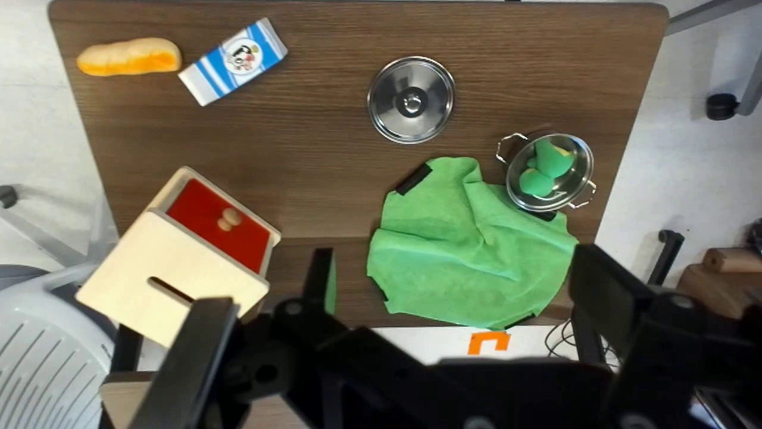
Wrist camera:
Operator: Which has less clearance from the photo's bottom edge, the lid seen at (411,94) or the black strip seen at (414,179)?
Robot: the black strip
Operator: If the items were numbered upward starting from the bottom of the picture, which of the black strip or the lid gets the smaller number?
Robot: the black strip
